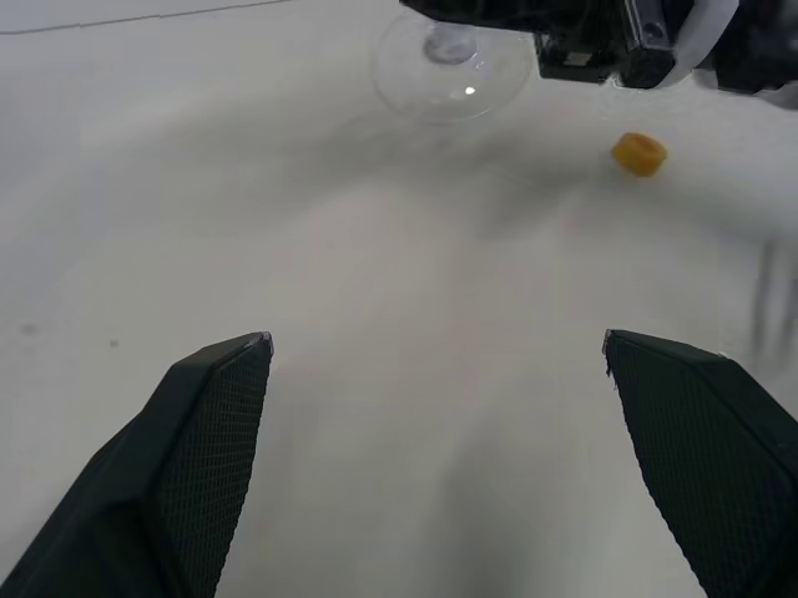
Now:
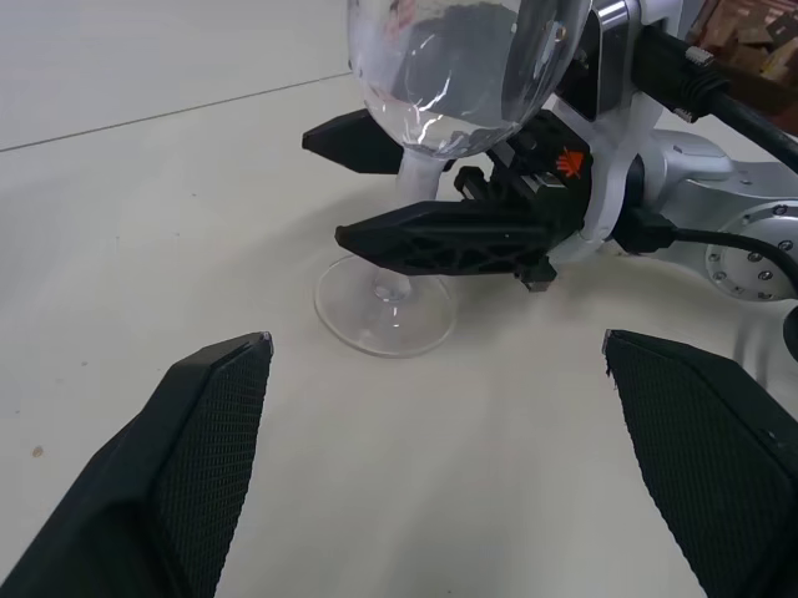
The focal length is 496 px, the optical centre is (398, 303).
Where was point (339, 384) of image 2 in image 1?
[358, 297]
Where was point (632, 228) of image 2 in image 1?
moved
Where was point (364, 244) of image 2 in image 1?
moved
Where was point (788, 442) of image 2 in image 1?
on the gripper
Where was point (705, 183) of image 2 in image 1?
moved
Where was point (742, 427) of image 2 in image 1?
on the gripper
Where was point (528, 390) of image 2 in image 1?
[556, 318]
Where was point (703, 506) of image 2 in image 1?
on the gripper
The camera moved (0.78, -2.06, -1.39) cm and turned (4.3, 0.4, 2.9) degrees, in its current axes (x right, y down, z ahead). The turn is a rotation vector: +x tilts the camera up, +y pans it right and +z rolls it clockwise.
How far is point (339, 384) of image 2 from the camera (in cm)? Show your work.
In image 1: (358, 297)
Lens distortion: small
Corrected for the turn = (358, 297) rotated by (-4.3, -0.4, -2.9) degrees = (355, 336)
Disparity in y = 336 − 384 = -48 px
Pixels from centre = 336 − 303 = 33 px
Depth = (focal length × move down − pixels from centre × move ahead) / disparity = (496 × (-2.06) − 33 × (-1.39)) / (-48) = (-1021.76 − (-45.87)) / (-48) = -975.89 / (-48) = 20.3 cm
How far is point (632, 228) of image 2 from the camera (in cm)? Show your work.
In image 1: it moved, so can't triangulate
Depth by eye ≈ 21.8 cm
